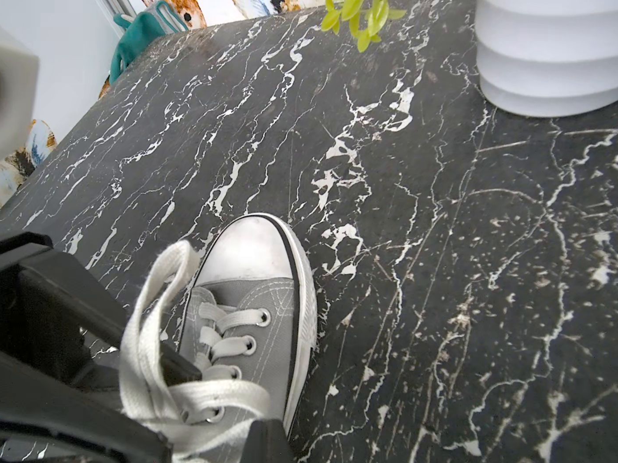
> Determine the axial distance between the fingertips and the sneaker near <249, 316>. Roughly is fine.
Approx. 4 in.
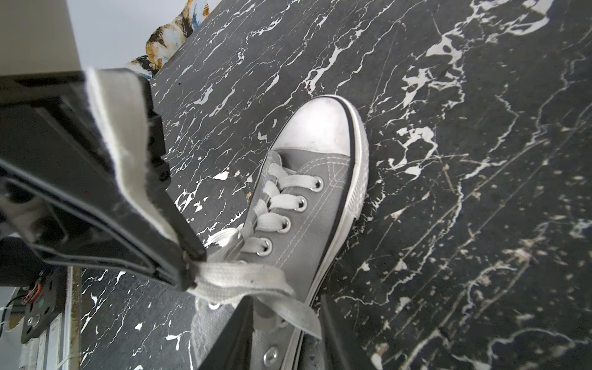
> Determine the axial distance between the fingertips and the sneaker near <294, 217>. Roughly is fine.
Approx. 2 in.
